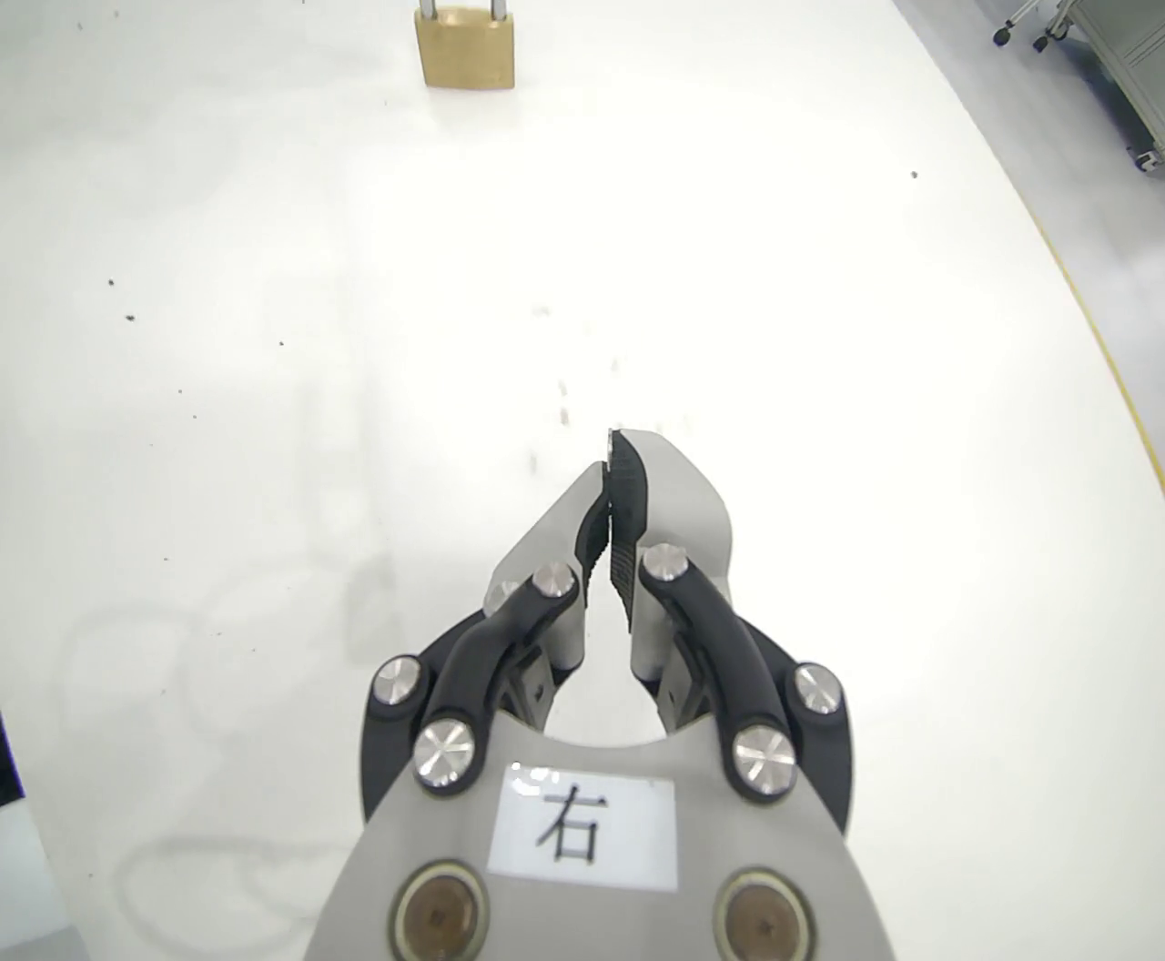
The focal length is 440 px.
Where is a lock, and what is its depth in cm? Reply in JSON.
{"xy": [466, 46], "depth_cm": 19.6}
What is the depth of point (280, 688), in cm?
15.6
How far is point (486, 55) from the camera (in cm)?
20.1
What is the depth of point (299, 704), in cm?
15.6
